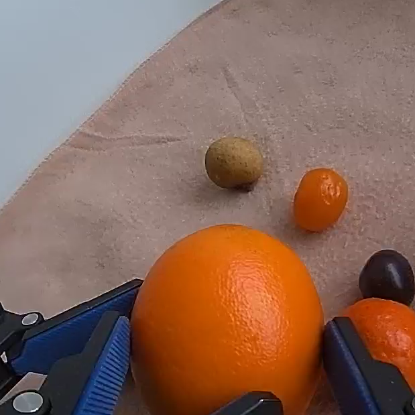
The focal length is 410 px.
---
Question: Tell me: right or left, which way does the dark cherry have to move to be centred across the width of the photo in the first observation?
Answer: Left

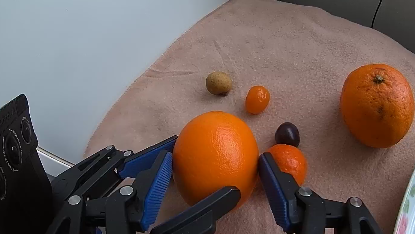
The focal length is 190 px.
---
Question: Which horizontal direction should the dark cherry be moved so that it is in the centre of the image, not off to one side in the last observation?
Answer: Left

